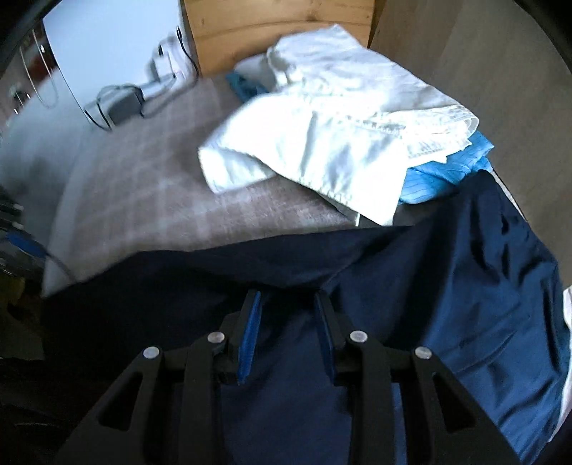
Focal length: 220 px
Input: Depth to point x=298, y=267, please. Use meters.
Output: 0.132 m
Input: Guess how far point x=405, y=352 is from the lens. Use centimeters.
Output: 6.7 cm
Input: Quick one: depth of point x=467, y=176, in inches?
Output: 6.0 in
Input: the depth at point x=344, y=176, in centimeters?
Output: 12.8 cm
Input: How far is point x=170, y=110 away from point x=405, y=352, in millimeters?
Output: 376 mm
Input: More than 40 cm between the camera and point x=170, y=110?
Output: no
